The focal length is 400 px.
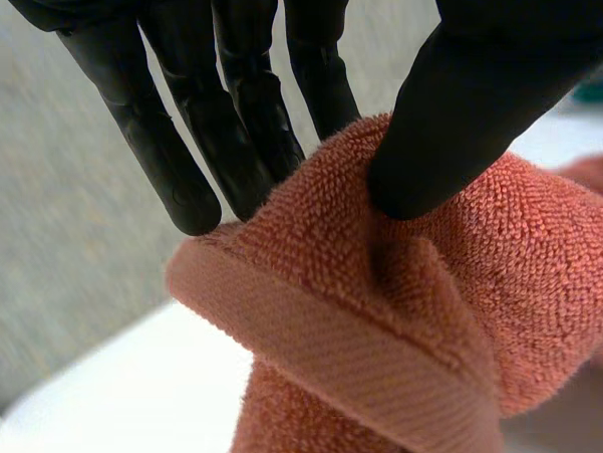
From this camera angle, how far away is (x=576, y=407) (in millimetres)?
257

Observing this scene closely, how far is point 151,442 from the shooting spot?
40.2 cm

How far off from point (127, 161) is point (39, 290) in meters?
0.245

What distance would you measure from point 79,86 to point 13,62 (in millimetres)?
82

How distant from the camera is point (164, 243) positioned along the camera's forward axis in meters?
0.669

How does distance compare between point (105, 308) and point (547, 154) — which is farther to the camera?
point (105, 308)

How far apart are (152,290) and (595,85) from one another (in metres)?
0.778

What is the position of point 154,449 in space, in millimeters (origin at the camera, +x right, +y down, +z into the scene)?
(-148, 223, 391)

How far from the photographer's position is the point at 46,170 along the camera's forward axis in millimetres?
579

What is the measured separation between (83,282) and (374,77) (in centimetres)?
63.0

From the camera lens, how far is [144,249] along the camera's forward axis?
660 mm

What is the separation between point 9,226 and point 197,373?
371 mm

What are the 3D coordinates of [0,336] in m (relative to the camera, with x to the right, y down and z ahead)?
(-0.467, 0.172, 0.606)

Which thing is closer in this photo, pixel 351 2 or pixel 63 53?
pixel 63 53

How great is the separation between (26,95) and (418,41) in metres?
0.679

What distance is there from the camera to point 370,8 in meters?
0.716

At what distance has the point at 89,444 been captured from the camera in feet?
1.459

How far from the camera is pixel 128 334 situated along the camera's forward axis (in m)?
0.652

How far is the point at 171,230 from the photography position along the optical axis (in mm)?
668

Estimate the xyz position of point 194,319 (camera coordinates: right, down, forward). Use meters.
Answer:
(-0.161, 0.141, 0.592)
